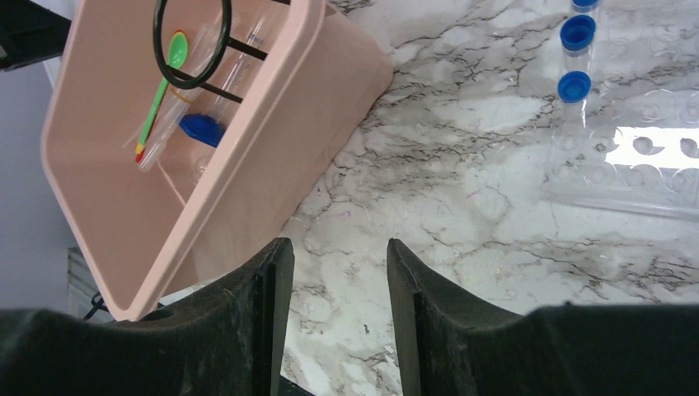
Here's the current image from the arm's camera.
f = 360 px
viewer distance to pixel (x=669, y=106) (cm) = 20.4
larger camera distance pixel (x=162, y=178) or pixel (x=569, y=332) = pixel (x=162, y=178)
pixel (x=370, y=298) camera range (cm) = 32.1
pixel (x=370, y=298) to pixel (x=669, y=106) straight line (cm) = 24.8
